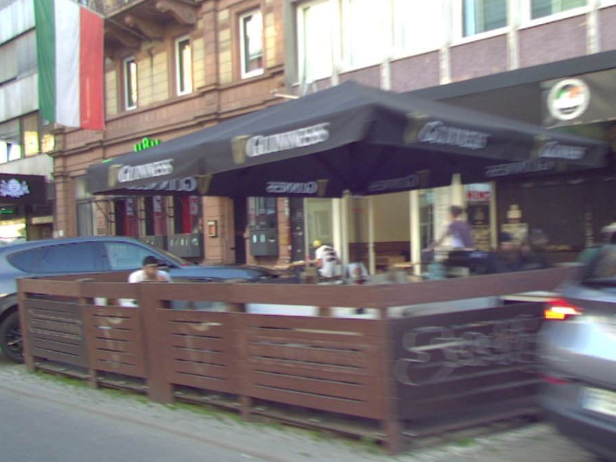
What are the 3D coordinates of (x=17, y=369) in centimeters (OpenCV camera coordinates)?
(-385, 181, 956)

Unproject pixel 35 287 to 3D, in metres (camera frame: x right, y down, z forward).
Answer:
(-3.23, 0.67, 8.56)

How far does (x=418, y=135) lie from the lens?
16.5ft

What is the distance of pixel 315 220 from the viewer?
16018 millimetres

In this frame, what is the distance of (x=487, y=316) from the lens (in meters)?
4.84

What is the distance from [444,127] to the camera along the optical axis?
5.17 m

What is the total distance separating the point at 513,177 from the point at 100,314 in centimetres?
501

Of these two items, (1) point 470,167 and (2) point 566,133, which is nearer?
(2) point 566,133

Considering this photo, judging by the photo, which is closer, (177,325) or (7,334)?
(177,325)

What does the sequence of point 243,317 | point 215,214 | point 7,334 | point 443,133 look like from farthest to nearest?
point 215,214 → point 7,334 → point 243,317 → point 443,133

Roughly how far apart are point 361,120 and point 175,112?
52.3 ft

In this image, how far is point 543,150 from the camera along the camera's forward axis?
6443 millimetres

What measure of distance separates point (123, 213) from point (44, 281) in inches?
540

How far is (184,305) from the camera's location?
6586 mm

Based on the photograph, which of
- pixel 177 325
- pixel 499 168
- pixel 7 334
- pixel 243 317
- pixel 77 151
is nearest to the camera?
pixel 243 317

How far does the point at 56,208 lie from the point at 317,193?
17.5 m

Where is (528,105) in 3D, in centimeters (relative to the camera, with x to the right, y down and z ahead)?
(348, -194, 1044)

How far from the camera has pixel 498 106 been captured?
1056 cm

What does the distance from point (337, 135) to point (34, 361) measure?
19.6ft

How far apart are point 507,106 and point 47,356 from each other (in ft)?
24.2

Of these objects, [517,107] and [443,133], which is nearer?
[443,133]

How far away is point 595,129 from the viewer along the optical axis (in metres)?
10.1

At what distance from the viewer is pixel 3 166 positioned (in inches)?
1115
